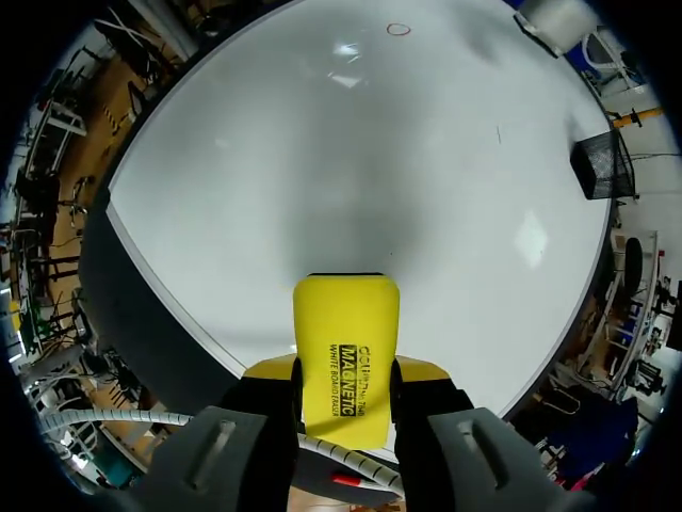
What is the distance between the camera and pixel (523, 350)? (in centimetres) 18.8
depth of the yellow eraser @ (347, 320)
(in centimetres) 9.8
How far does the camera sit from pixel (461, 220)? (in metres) 0.170
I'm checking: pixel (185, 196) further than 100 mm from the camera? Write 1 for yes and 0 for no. 1
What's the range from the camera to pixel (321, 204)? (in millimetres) 164
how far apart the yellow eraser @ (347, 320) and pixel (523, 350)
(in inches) 9.4
